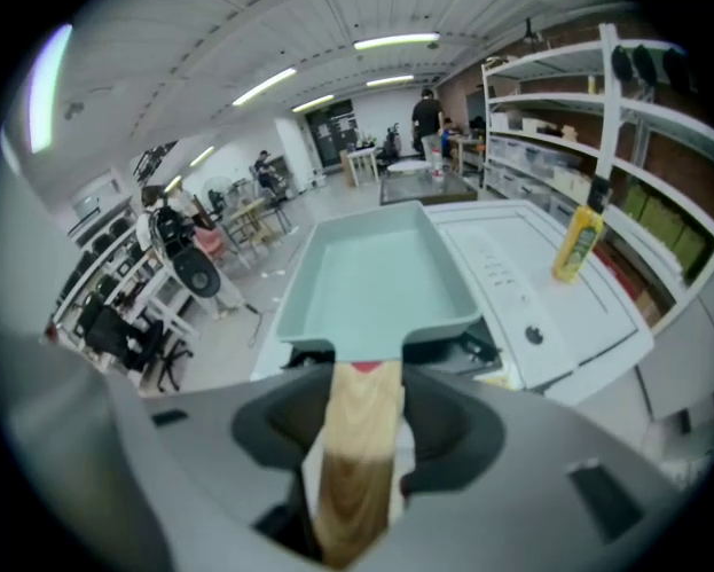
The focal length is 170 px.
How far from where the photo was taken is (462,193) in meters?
0.882

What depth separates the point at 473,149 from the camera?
116.04 inches

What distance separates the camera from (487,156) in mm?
1940

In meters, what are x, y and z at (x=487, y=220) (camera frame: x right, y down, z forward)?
(0.377, -0.189, 0.406)

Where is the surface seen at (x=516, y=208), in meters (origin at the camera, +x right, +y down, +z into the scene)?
(0.530, -0.259, 0.416)

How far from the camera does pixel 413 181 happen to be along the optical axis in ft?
3.928

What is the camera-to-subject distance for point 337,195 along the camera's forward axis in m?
3.773

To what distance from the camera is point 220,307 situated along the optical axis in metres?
1.814

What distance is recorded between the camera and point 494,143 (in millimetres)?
1642

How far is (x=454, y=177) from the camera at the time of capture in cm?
109.7

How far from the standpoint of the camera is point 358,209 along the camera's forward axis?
112.16 inches
